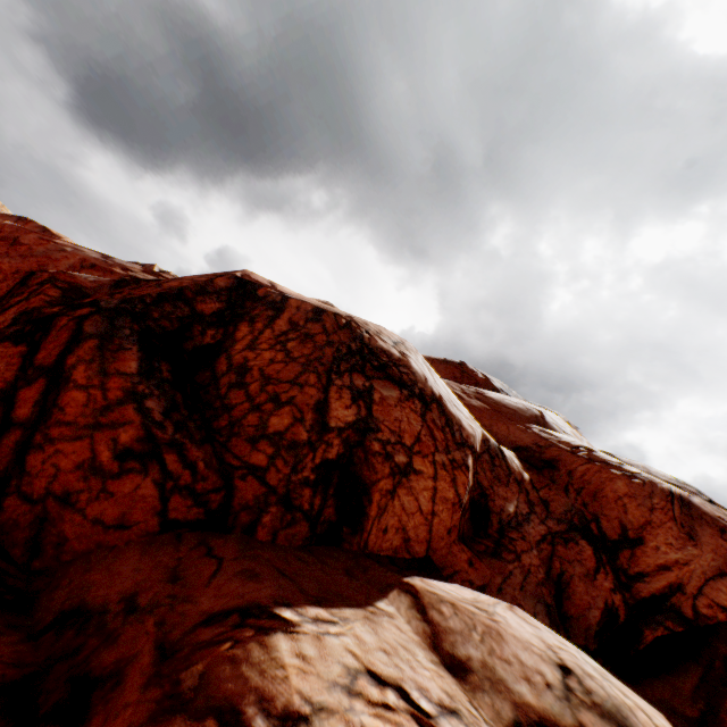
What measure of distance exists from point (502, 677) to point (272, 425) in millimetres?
5926

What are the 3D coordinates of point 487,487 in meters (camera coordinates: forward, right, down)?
(11.81, 4.04, 4.04)

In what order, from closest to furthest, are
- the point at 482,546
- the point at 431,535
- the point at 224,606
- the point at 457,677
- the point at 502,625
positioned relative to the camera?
the point at 224,606 < the point at 457,677 < the point at 502,625 < the point at 431,535 < the point at 482,546

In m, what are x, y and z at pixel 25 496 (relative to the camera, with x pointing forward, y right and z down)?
(6.79, -6.32, 2.49)

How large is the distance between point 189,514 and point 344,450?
3326 mm

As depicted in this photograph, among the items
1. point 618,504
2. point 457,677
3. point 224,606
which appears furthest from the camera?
point 618,504

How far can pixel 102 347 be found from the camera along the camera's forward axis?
299 inches

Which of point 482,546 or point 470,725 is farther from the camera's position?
point 482,546

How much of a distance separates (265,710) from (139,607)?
267 cm

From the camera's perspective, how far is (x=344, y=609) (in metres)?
6.00

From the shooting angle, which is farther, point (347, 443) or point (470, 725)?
point (347, 443)

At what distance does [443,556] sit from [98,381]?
9191mm

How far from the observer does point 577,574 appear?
12078 millimetres

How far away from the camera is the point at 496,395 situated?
2161cm

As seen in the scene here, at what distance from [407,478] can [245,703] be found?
557cm

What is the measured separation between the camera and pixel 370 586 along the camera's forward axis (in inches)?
278

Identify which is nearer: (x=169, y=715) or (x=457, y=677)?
(x=169, y=715)

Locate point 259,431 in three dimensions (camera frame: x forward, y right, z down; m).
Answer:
(7.86, -2.25, 1.46)

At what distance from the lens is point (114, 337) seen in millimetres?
7852

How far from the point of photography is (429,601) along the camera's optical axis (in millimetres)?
6984

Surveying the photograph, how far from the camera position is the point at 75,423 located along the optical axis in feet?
23.2

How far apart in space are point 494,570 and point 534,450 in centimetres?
731

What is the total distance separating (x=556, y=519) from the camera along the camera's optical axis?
13.2m
